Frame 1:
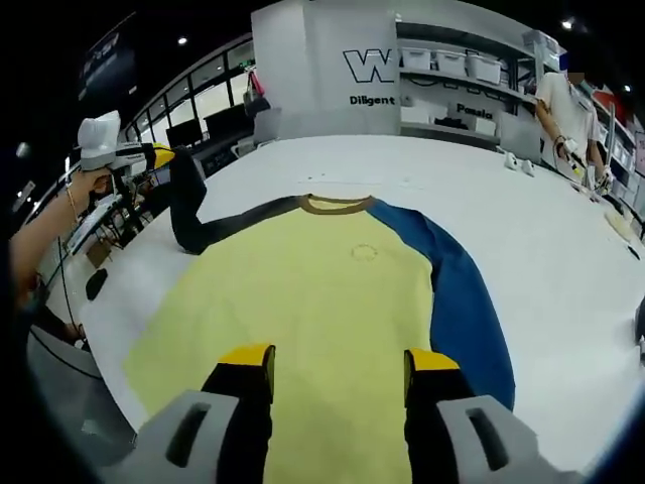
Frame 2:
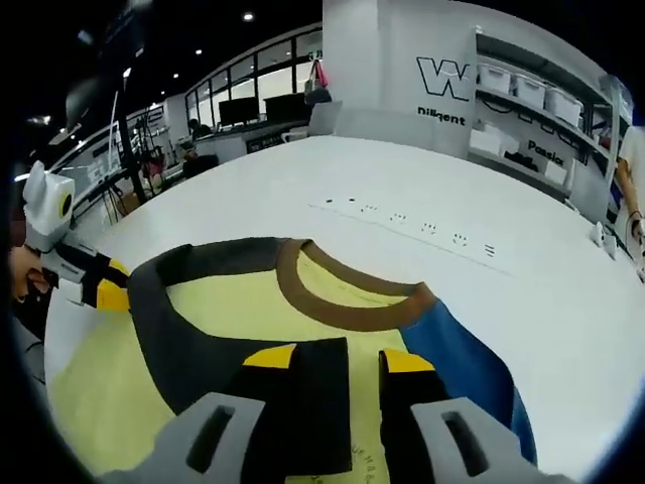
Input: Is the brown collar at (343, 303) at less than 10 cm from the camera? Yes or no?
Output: No
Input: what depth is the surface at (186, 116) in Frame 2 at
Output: Approximately 390.9 cm
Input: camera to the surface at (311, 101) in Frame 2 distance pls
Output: Approximately 196.4 cm
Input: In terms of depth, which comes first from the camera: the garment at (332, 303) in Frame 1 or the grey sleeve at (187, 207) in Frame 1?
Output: The garment
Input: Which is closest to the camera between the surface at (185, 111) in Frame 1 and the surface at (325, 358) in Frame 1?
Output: The surface at (325, 358) in Frame 1
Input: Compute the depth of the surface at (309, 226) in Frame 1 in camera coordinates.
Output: Approximately 32.9 cm
